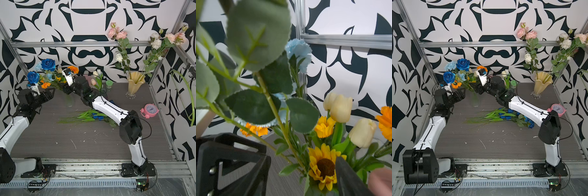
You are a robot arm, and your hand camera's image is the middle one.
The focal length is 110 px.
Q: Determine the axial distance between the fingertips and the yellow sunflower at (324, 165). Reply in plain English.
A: Moving straight along its axis, the tool tip reaches the level of the yellow sunflower at (324, 165) after 2.3 inches.
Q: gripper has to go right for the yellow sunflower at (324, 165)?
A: yes
